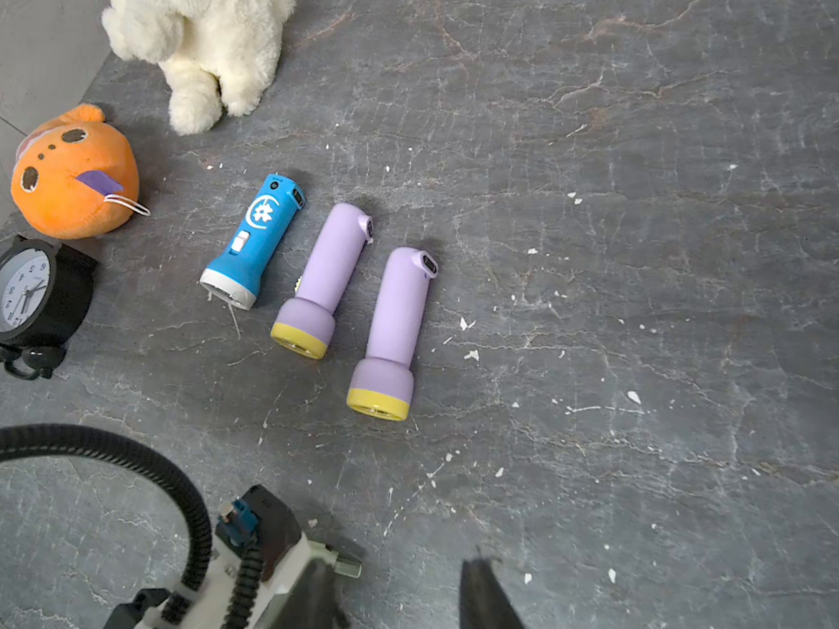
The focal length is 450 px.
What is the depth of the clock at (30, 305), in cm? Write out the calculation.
Actual span ~ 13.6 cm
Edge pixels: (2, 363), (61, 245)
Span in the image = sqrt((61 - 2)**2 + (363 - 245)**2) = 132 px
Distance = focal length * actual span / span in the image = 450 * 13.6 / 132 = 46.4 cm
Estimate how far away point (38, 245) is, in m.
0.463
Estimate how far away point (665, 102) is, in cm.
35.6
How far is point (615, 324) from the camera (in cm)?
31.9
